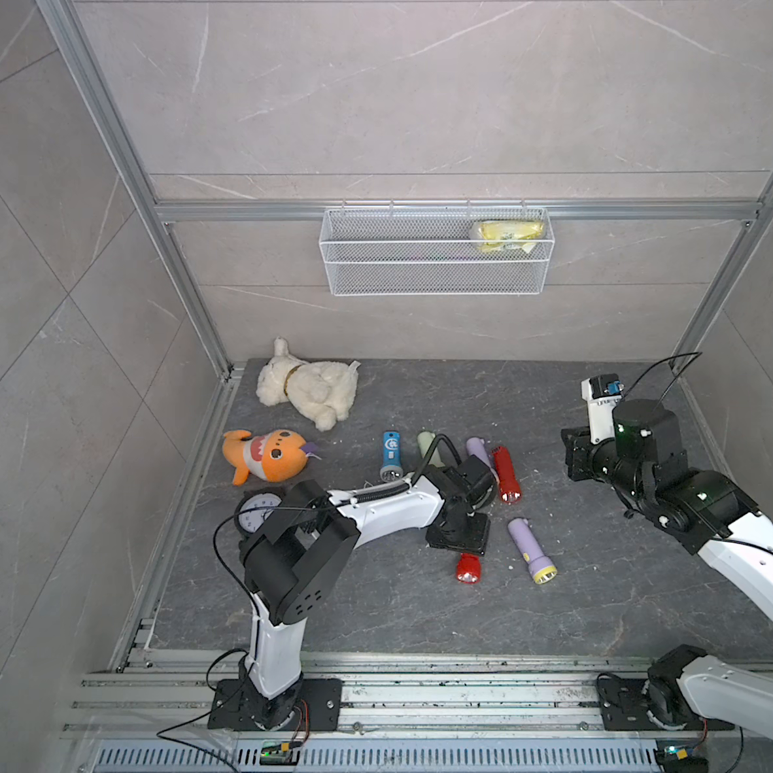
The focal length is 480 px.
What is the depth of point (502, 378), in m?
1.210
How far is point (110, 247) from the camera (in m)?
0.841
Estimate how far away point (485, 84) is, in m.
0.784
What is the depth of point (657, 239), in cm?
100.3
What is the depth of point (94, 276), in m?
0.798
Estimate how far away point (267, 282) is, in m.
1.070
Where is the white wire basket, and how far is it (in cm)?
(469, 250), 91.8 cm
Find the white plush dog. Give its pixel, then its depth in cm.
(325, 392), 104.4 cm
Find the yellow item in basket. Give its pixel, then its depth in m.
(502, 234), 0.861 m
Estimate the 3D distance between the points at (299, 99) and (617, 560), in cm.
99.9
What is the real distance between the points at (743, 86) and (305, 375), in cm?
96.1
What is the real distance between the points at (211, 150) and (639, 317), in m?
0.989
